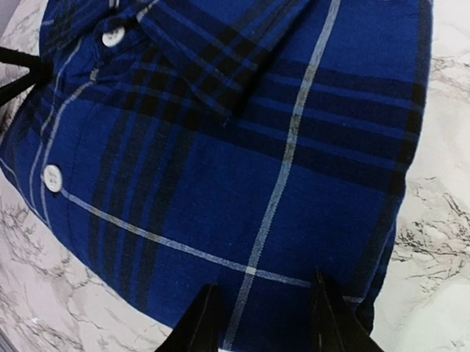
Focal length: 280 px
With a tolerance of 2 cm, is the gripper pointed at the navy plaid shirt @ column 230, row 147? No.
